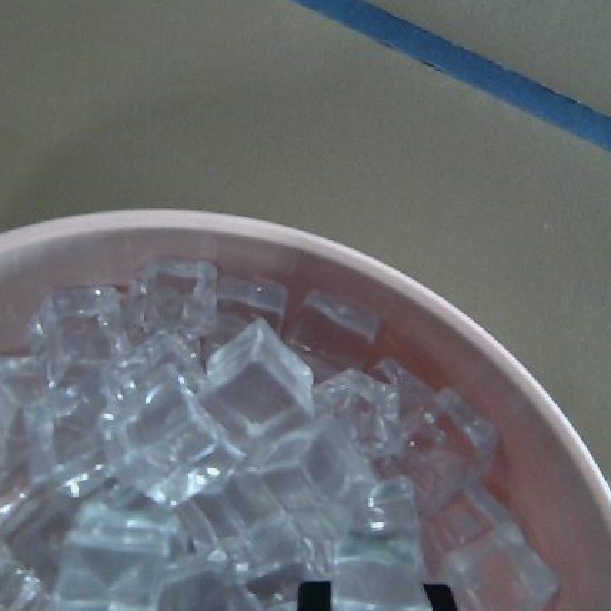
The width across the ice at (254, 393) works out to 2.5 centimeters.
